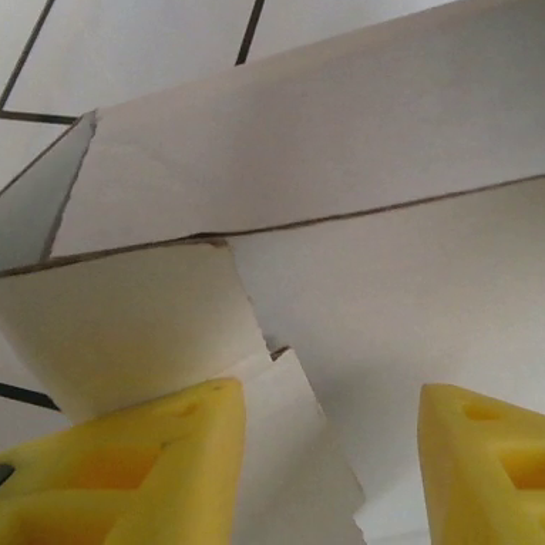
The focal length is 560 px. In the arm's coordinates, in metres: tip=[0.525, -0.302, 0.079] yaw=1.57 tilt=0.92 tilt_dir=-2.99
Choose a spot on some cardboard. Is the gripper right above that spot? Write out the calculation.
Cardboard: pixel (219, 197)
Spot straight below the gripper: (378, 435)
Offset right in the picture ≈ 0.000 m
Offset up in the picture ≈ 0.015 m
Picture right, in the arm's axes = (cos(yaw), sin(yaw)) = (cos(1.57), sin(1.57)) = (0.001, 1.000)
Picture up, in the arm's axes = (-sin(yaw), cos(yaw)) = (-1.000, 0.001)
Move = offset right · picture right + offset up · picture up = 0.000 · (0.001, 1.000) + 0.015 · (-1.000, 0.001) = (-0.015, 0.000) m
Target = tip + move = (0.525, -0.302) + (-0.015, 0.000) = (0.510, -0.302) m
Length of the move = √((-0.015)² + 0.000²) = 0.015 m
Lined up (within 0.02 m)? 0.015 < 0.02, so yes
